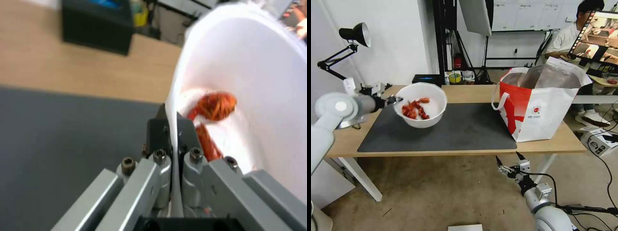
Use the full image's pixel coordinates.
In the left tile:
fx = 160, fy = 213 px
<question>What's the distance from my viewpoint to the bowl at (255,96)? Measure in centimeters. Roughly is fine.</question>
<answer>22 centimeters</answer>
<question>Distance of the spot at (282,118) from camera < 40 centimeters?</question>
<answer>yes</answer>
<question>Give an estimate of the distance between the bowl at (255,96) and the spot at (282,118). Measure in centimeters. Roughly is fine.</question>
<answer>4 centimeters</answer>
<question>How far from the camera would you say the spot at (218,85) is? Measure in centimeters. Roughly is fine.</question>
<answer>23 centimeters</answer>
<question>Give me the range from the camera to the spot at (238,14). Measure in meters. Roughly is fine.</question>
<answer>0.17 meters</answer>
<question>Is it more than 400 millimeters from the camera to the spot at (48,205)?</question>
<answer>no</answer>
